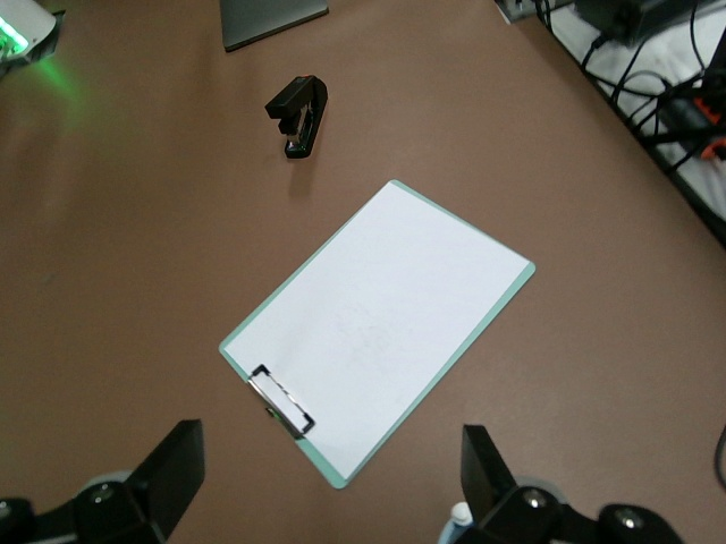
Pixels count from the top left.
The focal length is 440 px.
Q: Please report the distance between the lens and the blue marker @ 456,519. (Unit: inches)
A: Approximately 11.2 inches.
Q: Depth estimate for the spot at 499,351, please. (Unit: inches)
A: Approximately 17.4 inches.
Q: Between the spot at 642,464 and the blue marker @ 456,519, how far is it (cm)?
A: Approximately 19.5 centimetres.
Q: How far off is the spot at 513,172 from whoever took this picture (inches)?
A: Approximately 21.5 inches.
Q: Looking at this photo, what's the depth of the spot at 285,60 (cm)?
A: Approximately 77.5 centimetres.
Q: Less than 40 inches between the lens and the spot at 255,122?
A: Yes.
